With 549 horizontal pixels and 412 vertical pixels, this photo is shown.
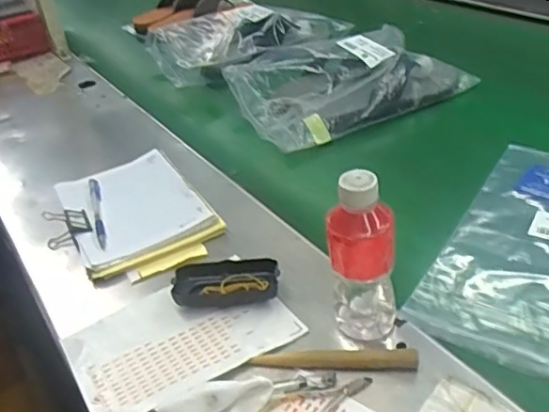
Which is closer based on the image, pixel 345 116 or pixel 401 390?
pixel 401 390

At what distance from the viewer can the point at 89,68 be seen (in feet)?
4.271

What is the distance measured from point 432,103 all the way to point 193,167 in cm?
41.2

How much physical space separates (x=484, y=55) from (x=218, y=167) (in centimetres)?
58.0

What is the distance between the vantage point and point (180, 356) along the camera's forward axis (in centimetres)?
54.9

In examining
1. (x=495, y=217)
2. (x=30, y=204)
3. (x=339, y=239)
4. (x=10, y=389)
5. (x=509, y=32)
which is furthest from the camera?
(x=10, y=389)

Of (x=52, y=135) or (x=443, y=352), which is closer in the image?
(x=443, y=352)

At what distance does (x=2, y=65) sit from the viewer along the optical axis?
128.2cm

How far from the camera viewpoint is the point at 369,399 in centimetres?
50.5

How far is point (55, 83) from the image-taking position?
1224mm

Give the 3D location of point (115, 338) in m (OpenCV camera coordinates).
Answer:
(-0.164, 0.136, 0.593)

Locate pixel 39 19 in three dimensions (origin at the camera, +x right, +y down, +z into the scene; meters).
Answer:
(-0.551, -0.439, 1.358)

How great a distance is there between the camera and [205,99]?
115.9 centimetres

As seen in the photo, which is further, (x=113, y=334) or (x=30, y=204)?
(x=30, y=204)

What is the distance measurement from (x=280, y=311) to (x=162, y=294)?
133 millimetres

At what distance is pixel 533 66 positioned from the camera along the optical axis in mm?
1031

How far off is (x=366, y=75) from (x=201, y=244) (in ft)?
1.390

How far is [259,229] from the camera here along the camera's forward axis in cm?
71.4

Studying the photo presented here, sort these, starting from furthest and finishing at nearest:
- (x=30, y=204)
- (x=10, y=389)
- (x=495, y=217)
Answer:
(x=10, y=389), (x=30, y=204), (x=495, y=217)

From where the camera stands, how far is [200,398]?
1.633ft

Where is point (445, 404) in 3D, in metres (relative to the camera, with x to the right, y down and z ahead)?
(0.130, 0.151, 0.440)

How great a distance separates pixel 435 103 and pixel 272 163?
300mm

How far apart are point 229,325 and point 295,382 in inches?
3.88
